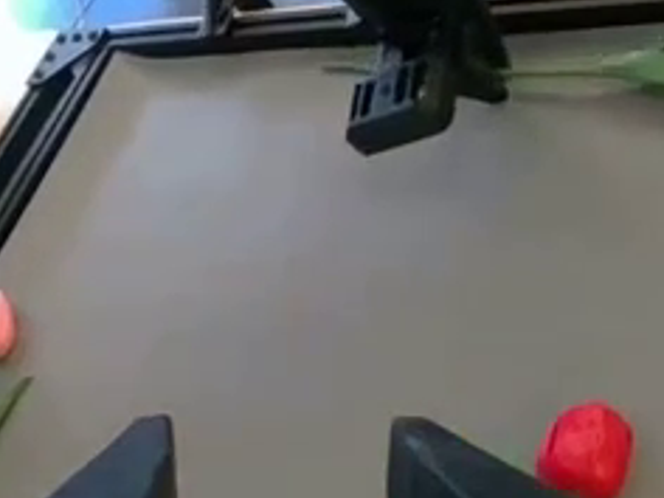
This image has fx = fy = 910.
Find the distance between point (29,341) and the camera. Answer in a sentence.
I'd say 59.3 cm.
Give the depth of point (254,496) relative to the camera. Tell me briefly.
46.0 cm.
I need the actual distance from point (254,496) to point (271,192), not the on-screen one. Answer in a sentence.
It comes to 20.3 cm.
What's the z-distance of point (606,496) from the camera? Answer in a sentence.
I'd say 38.1 cm.
